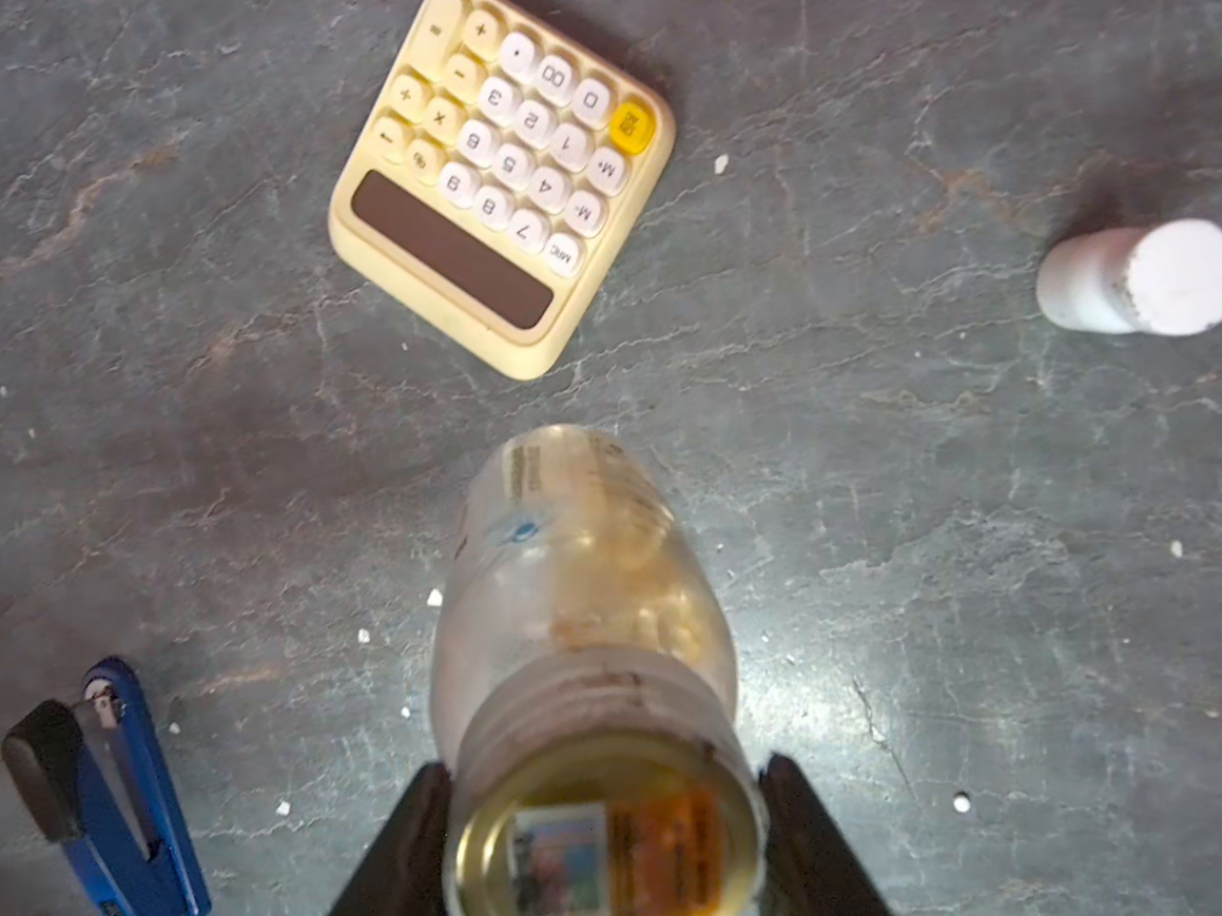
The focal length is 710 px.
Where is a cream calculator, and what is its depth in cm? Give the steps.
Location: (497, 180)
Opposite edges: (371, 110), (619, 251)
Size in the image = √((619 - 371)² + (251 - 110)²) = 285 px
Actual size ≈ 12.9 cm
Depth = focal length × actual size / size in the image = 710 × 12.9 / 285 = 32.1 cm
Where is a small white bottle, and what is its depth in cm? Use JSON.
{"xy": [1129, 277], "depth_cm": 21.3}
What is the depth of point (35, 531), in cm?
42.6
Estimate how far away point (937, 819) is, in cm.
31.8
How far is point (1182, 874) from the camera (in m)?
0.296
